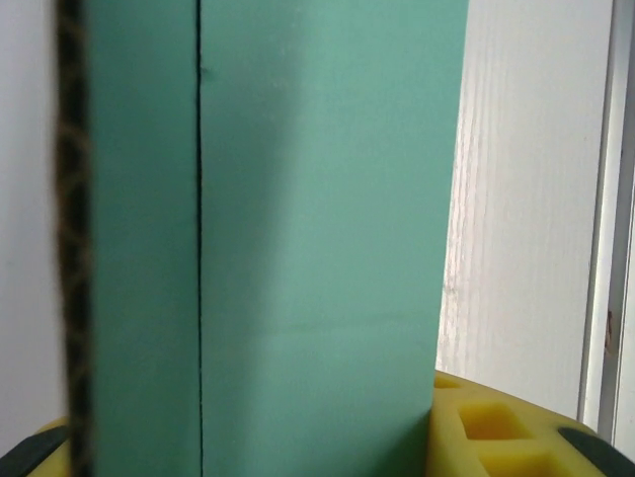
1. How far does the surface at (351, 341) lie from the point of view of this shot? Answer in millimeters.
64
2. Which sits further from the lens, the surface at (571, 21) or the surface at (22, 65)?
surface at (571, 21)
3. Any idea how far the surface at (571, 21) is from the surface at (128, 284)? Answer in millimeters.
277
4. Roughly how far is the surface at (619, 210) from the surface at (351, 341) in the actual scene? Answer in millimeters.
229
